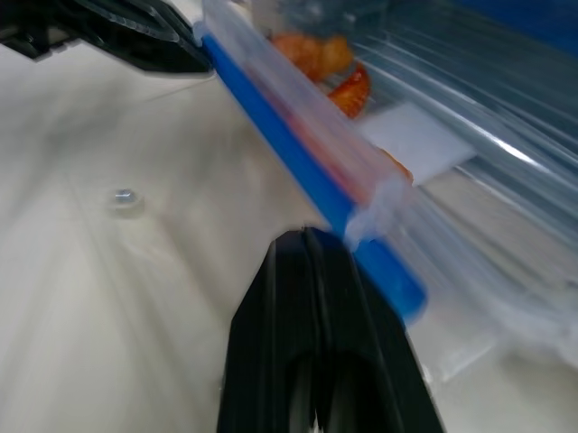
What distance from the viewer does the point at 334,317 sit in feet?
0.198

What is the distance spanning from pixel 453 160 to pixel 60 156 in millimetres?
248

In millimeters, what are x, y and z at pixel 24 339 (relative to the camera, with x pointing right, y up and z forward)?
(-115, -56, 157)

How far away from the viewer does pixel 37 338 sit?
15.8 cm

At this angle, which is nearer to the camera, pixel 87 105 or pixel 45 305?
pixel 45 305

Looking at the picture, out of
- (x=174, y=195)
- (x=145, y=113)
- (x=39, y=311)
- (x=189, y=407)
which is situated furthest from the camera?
(x=145, y=113)

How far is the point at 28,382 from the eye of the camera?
14.5cm

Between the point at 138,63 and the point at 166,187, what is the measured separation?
0.081 m

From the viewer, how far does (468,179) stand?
18.1 centimetres

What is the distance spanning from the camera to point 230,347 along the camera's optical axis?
60 mm

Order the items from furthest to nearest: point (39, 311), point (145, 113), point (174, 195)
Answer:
1. point (145, 113)
2. point (174, 195)
3. point (39, 311)

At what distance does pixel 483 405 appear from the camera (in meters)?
0.127

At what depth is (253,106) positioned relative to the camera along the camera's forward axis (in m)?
0.142

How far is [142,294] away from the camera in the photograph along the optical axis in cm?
17.0

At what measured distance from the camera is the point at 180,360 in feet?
0.488

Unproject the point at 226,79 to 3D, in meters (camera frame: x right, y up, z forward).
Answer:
(-0.025, 0.057, 0.153)

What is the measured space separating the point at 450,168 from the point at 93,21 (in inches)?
6.79

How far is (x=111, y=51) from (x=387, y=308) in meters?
0.153

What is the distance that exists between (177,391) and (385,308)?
0.111 m

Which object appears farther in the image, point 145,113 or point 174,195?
point 145,113

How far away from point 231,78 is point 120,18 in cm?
4.8

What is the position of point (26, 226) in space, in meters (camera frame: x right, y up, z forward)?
(-0.146, -0.008, 0.201)

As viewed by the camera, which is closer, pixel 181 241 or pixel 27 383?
pixel 27 383
